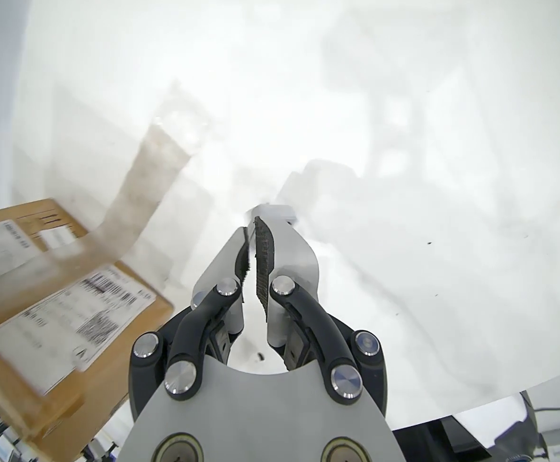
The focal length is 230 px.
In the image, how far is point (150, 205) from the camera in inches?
8.89

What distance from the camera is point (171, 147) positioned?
0.193 m

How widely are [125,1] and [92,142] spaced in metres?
0.137

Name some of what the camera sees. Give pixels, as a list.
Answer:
- brown cardboard box [143,327]

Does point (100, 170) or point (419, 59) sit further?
point (100, 170)

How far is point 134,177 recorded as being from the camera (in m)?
0.220

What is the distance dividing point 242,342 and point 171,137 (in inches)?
8.67

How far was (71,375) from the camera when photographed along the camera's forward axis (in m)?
0.177

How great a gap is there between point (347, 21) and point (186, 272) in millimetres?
251

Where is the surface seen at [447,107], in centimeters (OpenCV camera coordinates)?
(9.5, -7.0, 12.3)

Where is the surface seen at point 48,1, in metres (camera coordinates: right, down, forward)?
(-0.232, -0.231, 0.177)

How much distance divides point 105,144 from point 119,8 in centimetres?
12.1

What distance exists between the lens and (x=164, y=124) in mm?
187

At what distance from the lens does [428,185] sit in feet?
0.462

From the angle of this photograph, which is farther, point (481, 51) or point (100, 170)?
point (100, 170)

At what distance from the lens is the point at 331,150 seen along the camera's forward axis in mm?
153

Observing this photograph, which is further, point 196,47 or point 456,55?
point 196,47

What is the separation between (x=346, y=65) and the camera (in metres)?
0.132
